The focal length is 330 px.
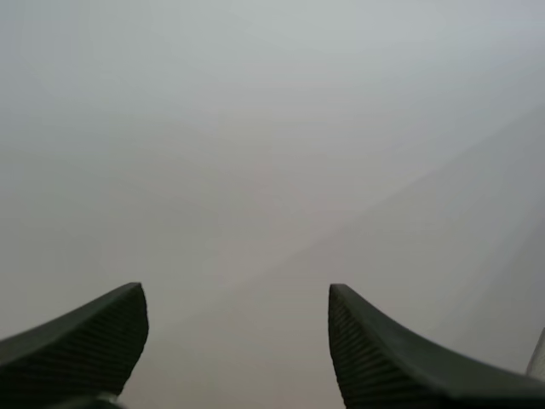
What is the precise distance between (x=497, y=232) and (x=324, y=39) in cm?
31.0

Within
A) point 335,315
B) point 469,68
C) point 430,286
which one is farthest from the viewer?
point 430,286

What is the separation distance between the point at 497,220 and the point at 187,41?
406 millimetres

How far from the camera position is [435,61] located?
0.333 metres

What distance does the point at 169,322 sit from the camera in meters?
0.430

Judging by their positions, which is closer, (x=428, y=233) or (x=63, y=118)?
(x=63, y=118)

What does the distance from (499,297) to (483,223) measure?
0.385 feet

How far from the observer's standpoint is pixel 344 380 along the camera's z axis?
0.313ft

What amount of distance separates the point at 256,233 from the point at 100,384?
0.307 m

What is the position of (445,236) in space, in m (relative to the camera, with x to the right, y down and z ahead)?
(0.210, 0.035, 0.403)

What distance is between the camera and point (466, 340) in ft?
1.505

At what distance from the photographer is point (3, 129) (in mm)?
340

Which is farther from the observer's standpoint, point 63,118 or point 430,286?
point 430,286

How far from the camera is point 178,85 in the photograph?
332 mm

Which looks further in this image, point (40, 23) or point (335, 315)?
point (40, 23)

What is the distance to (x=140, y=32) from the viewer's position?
0.315 meters

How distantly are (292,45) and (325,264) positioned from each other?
25.0 cm

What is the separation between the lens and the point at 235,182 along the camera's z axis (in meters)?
0.370

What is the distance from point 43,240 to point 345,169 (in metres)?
0.362

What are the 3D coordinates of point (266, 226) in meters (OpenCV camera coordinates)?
(-0.010, 0.022, 0.389)

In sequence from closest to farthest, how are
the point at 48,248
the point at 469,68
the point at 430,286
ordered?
the point at 469,68 < the point at 48,248 < the point at 430,286

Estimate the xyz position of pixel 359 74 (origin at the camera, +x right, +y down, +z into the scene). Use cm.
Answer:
(8.7, -13.6, 33.5)

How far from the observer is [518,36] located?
1.078 feet
